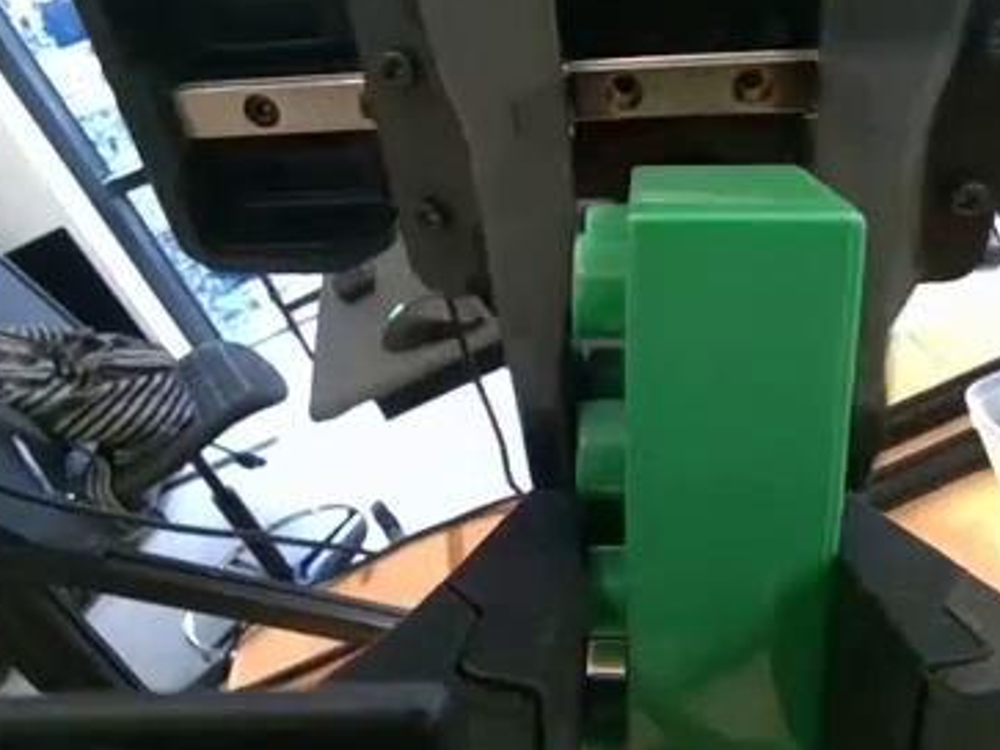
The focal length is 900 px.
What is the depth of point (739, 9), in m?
0.128
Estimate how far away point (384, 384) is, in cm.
87.4
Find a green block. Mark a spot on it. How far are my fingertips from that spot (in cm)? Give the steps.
Where the fingertips would meet: pixel (679, 503), depth ≈ 10.9 cm
Green block: pixel (745, 285), depth ≈ 7.7 cm
Ahead = object depth - fingertip depth = 7.7 - 10.9 = -3.2 cm
Right of the fingertips ≈ 0.3 cm
Down from the fingertips ≈ -2.4 cm
Straight-line distance = sqrt(ahead^2 + right^2 + down^2) = sqrt((-3.2)^2 + 0.3^2 + (-2.4)^2) = 4.0 cm
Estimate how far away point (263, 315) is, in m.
3.337
